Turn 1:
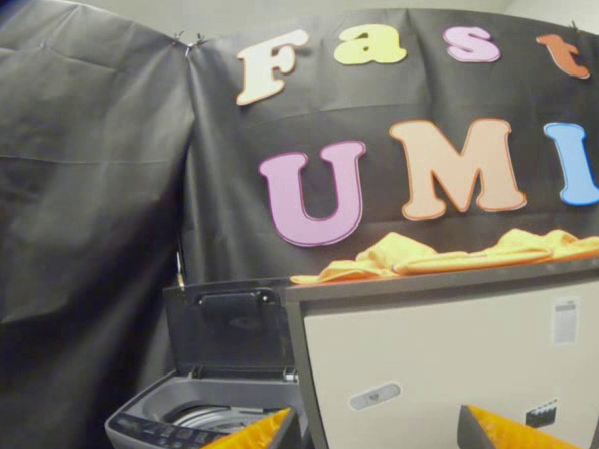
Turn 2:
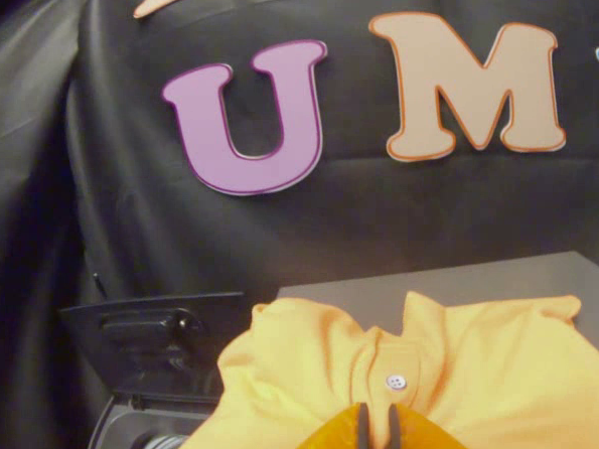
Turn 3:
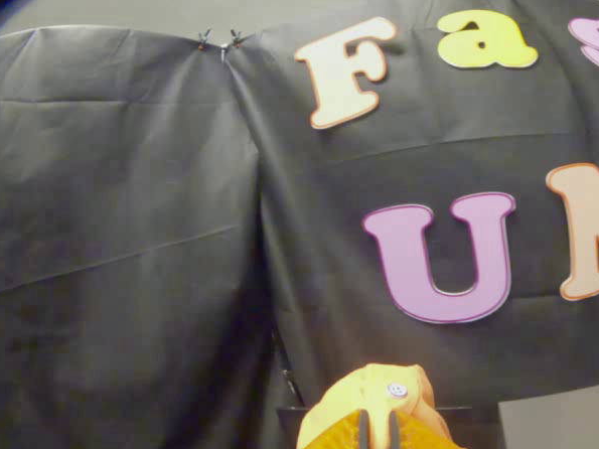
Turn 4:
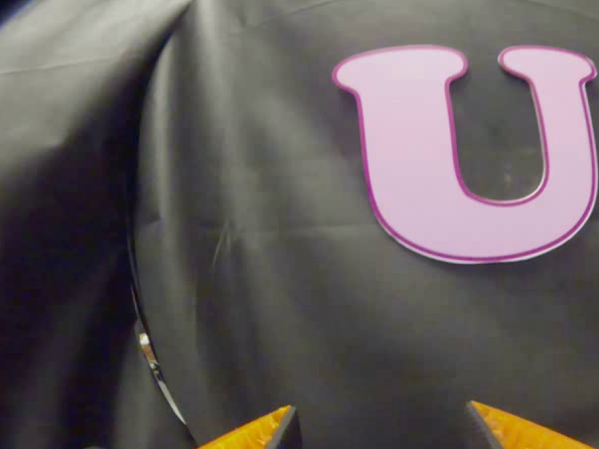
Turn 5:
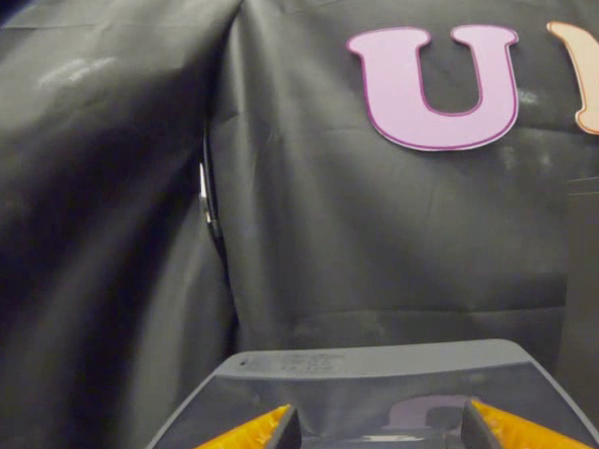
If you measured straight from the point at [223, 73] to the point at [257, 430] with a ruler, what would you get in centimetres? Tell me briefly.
roughly 54.3 centimeters

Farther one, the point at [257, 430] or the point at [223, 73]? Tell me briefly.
Farther: the point at [223, 73]

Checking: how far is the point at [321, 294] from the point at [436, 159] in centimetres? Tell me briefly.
About 25.7 centimeters apart.

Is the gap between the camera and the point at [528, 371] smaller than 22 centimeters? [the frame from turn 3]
No

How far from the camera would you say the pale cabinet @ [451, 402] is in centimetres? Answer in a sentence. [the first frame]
It's 29.7 centimeters away.

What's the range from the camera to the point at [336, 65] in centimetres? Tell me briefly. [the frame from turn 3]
69.0 centimeters.

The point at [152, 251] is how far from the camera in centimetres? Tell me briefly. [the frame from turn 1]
Maybe 83.0 centimeters.

